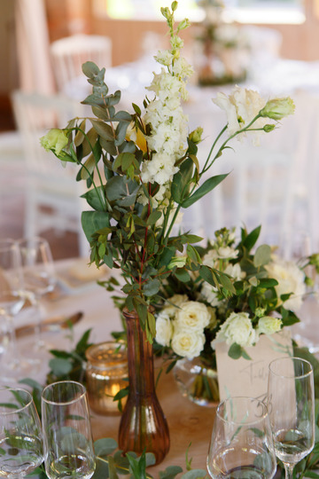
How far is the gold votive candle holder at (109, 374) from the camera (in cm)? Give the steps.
Opposite edges: (108, 341), (107, 415)
Actual size across the view ≈ 11.4 cm
Size in pixels = √((108 − 107)² + (415 − 341)²) = 74 px
Focal length ≈ 1090 px
Distance from the camera = focal length × actual size ÷ size in pixels = 1090 × 11.4 ÷ 74 = 167.9 cm
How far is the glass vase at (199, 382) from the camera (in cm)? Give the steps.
Opposite edges: (199, 357), (199, 405)
Actual size across the view ≈ 7.4 cm
Size in pixels = 405 − 357 = 48 px
Distance from the camera = focal length × actual size ÷ size in pixels = 1090 × 7.4 ÷ 48 = 168.0 cm
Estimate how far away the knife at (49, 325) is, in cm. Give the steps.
Opposite edges: (15, 334), (82, 317)
Actual size across the view ≈ 12.7 cm
Size in pixels = √((82 − 15)² + (334 − 317)²) = 69 px
Distance from the camera = focal length × actual size ÷ size in pixels = 1090 × 12.7 ÷ 69 = 200.6 cm
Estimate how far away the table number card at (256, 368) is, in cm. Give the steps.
Opposite edges: (215, 353), (293, 353)
Actual size across the view ≈ 11.2 cm
Size in pixels = 293 − 215 = 78 px
Distance from the camera = focal length × actual size ÷ size in pixels = 1090 × 11.2 ÷ 78 = 156.5 cm
